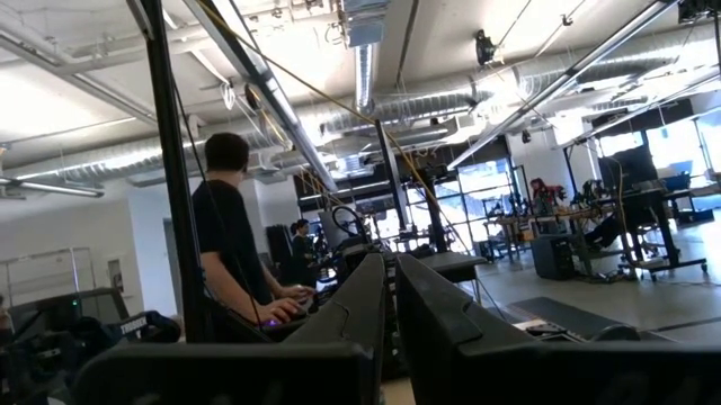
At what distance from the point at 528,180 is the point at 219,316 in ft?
17.594

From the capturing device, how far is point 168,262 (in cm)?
513.0

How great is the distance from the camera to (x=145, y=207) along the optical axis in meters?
5.158

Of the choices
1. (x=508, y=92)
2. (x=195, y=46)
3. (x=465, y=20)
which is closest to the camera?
(x=195, y=46)

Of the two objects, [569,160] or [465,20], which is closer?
[465,20]

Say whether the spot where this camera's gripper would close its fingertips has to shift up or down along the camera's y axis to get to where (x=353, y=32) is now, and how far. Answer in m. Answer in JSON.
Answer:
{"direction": "up", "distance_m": 1.280}

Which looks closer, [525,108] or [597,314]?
[597,314]

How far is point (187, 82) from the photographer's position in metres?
3.590

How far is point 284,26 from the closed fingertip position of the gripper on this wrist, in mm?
2952

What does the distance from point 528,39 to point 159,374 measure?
4491mm

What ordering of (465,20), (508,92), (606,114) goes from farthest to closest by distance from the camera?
(606,114) → (508,92) → (465,20)

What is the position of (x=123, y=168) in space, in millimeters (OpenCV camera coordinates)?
(-2930, -457, 4518)

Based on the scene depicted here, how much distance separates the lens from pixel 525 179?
5347mm

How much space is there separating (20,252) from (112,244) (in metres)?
1.078

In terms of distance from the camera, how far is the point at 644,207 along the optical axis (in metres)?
3.891

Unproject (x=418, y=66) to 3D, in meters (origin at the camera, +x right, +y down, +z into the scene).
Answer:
(0.656, -1.491, 3.929)

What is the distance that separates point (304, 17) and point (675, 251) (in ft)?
14.005

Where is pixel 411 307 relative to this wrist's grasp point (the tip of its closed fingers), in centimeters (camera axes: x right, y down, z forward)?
(0.3, 0.7, -2.0)

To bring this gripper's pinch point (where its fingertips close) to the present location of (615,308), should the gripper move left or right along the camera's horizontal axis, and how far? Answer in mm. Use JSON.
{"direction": "right", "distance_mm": 2364}

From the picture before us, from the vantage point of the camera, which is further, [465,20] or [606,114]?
[606,114]

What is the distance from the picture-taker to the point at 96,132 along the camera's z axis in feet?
13.592

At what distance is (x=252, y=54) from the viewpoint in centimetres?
229.3

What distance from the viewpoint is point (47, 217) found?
479.7cm

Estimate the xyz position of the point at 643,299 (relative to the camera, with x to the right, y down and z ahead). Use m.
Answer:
(2.692, 0.896, 3.391)

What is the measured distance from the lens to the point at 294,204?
17.735 ft

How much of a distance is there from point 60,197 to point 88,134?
1352mm

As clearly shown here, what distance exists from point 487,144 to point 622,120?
1770 mm
